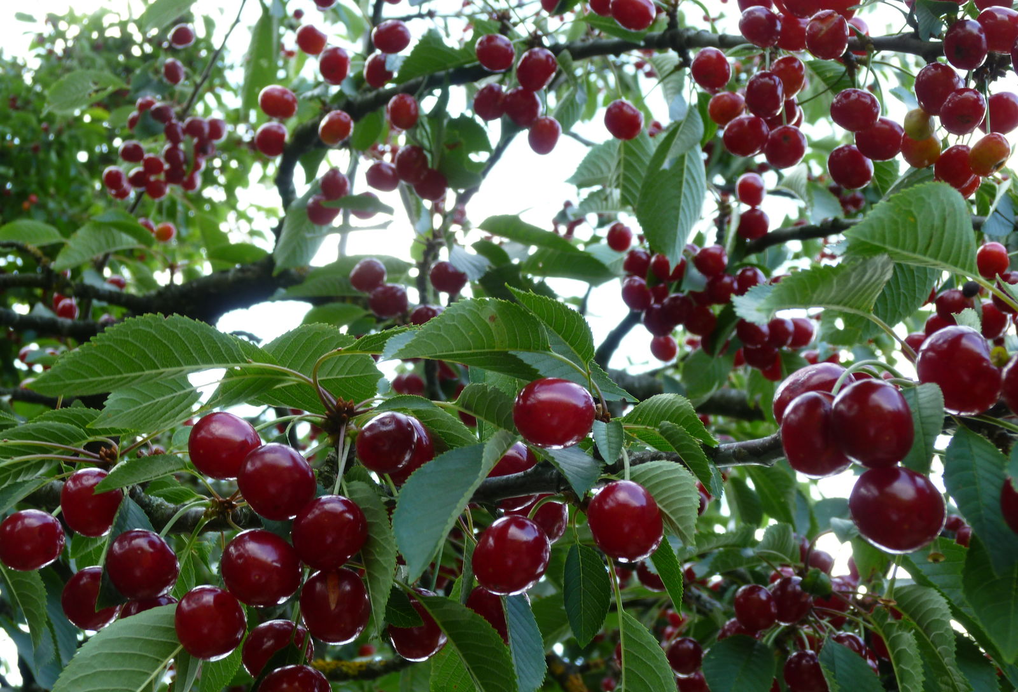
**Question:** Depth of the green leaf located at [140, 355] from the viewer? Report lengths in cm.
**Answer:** 27.7 cm.

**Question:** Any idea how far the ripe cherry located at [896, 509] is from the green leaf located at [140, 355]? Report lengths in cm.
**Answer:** 19.1 cm.

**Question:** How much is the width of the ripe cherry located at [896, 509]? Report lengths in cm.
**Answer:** 2.0 cm.

